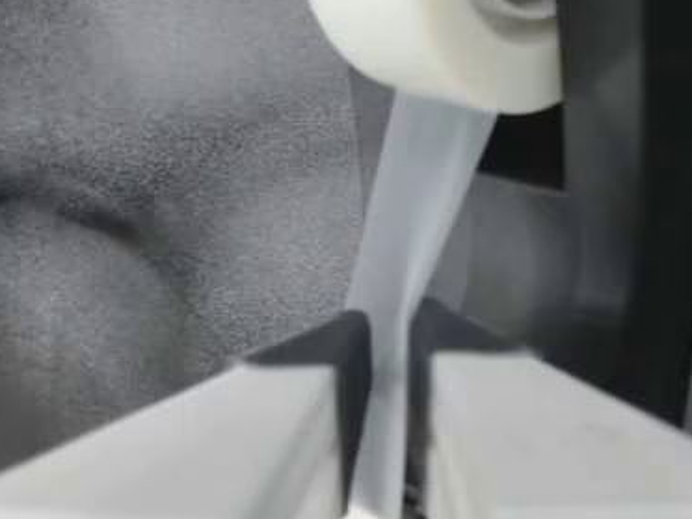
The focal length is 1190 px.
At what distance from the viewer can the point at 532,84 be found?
0.157 meters

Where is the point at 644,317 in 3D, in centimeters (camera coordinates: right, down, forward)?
(4.1, 0.8, 16.1)

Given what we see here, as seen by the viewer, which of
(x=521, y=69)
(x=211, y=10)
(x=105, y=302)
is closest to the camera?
(x=521, y=69)

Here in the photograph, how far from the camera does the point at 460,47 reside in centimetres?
15.0

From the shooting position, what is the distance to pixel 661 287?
0.526 ft

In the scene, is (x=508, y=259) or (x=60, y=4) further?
(x=60, y=4)

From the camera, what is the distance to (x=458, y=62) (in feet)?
0.494

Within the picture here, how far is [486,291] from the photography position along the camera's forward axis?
17.6 centimetres

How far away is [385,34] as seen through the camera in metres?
0.151

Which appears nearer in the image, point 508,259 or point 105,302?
point 508,259

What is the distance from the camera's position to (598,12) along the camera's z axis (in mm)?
149

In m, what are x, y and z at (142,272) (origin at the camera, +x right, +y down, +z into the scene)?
(-0.054, 0.003, 0.313)

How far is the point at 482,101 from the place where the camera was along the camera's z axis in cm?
15.5

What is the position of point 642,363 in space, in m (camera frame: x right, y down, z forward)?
(0.041, 0.014, 0.164)

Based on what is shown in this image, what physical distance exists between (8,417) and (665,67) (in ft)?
0.972

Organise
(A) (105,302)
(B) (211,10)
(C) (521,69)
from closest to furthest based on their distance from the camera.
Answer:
(C) (521,69)
(B) (211,10)
(A) (105,302)

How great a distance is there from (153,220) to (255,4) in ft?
0.236

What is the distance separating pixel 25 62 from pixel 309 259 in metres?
0.118

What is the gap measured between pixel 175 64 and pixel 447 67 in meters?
0.141

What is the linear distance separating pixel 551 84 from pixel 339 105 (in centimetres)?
8.9

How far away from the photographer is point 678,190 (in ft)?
0.514

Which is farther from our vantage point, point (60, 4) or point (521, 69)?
point (60, 4)
